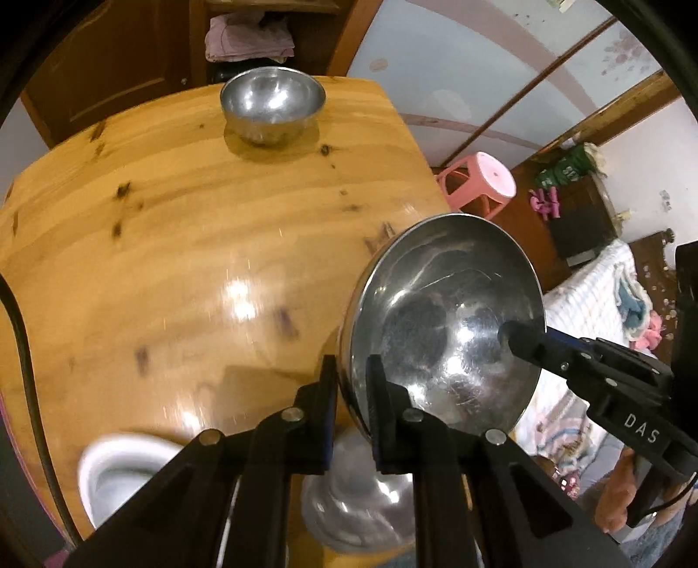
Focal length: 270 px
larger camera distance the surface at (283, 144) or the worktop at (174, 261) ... the surface at (283, 144)
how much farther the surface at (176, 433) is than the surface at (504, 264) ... 0.047 m
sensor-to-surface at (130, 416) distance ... 0.166 m
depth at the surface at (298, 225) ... 0.252 m
